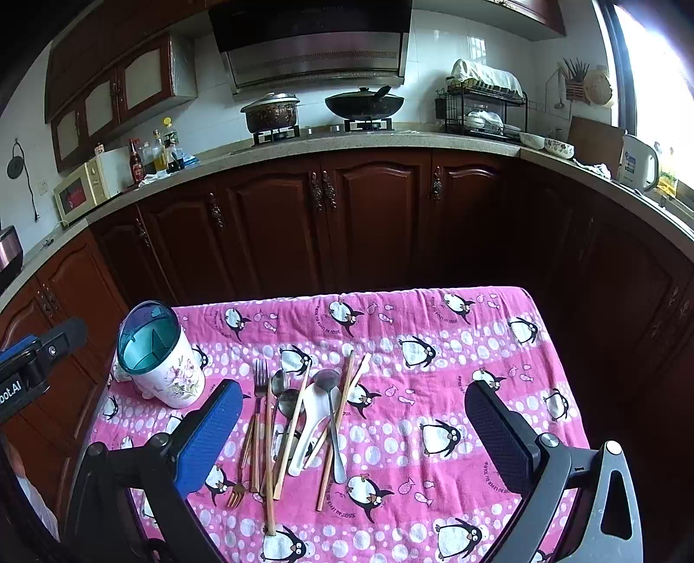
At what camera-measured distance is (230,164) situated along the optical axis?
78.1 cm

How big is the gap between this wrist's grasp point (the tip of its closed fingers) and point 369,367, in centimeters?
27.7

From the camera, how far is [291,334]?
1.429 feet

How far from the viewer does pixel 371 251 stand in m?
1.076

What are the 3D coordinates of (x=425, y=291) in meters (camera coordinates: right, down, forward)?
(0.128, -0.027, 0.443)

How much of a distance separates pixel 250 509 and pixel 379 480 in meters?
0.161

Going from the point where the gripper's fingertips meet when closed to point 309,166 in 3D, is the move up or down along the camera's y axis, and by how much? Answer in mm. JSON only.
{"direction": "up", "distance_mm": 533}

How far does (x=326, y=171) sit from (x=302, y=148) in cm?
12.3

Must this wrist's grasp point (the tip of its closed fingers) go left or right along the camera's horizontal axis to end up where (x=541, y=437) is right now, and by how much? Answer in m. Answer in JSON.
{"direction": "right", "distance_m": 0.060}

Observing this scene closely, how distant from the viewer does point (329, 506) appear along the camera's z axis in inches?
9.56

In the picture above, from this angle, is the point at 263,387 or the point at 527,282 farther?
the point at 527,282

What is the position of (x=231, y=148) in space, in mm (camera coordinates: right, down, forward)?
(-657, -887, 1188)

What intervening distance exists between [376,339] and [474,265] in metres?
0.927

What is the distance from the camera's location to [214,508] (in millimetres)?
231

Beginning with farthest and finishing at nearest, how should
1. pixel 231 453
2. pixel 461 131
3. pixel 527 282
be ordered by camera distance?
pixel 461 131
pixel 527 282
pixel 231 453

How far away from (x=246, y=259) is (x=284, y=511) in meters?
0.996

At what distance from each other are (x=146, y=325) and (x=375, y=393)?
38.4 cm

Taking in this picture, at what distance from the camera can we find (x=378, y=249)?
3.515ft

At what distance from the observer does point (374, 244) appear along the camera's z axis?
1.057 metres

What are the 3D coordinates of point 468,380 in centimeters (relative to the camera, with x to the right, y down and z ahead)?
(17.6, 10.8, 36.0)

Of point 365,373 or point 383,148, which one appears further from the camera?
point 383,148

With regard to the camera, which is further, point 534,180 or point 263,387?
point 534,180

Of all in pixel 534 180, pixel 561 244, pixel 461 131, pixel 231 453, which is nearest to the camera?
pixel 231 453

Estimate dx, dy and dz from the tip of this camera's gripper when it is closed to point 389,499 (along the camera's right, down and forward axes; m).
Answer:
(0.044, 0.180, 0.114)

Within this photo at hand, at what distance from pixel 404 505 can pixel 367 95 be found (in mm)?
1155

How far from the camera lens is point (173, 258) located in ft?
3.310

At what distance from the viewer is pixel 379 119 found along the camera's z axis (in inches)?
37.49
